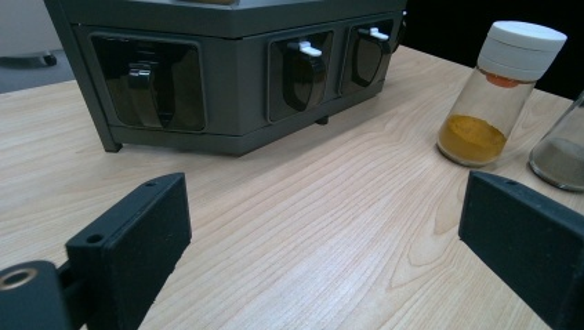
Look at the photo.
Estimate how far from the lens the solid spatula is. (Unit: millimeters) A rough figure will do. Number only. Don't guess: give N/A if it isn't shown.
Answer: N/A
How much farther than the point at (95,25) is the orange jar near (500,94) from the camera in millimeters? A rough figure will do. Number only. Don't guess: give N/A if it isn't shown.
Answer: 53
